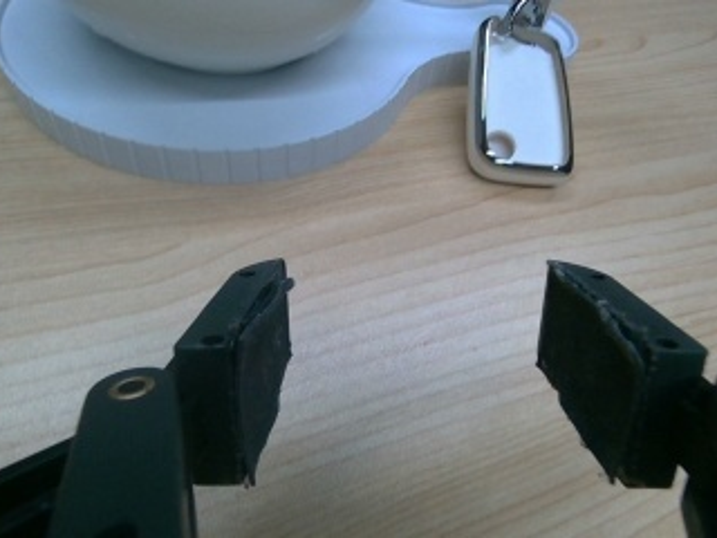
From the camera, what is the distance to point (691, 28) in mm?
302

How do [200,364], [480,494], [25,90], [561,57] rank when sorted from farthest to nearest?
[561,57] → [25,90] → [480,494] → [200,364]

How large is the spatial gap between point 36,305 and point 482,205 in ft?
0.489

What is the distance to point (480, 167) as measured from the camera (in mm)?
185

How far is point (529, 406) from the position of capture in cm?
13.8

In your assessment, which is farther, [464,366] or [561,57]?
[561,57]

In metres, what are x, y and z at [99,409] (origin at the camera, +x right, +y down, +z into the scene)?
(-0.033, 0.018, 0.063)

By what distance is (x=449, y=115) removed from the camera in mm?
213

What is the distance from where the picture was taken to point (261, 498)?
11.6 cm

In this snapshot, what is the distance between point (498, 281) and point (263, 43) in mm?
110

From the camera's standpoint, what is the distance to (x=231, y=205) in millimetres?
167

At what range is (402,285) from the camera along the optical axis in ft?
0.515

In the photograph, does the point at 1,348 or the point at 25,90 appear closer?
the point at 1,348

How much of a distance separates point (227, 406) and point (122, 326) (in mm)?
80

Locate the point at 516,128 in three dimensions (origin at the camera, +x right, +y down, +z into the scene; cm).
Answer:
(6.1, -5.4, 18.6)

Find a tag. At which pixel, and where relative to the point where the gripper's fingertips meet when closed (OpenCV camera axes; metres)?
(520, 108), offset (0.051, -0.069, 0.076)

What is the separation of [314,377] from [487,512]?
0.056 m

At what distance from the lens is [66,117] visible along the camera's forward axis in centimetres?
16.1
